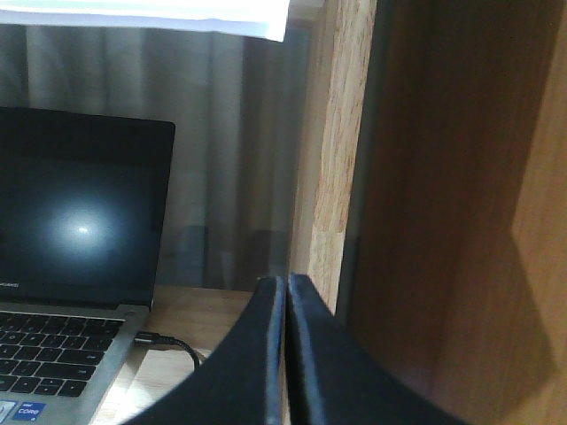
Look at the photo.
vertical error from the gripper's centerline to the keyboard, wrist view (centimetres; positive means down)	19.8
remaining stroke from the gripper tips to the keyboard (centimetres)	21.6
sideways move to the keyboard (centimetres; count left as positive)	20.2
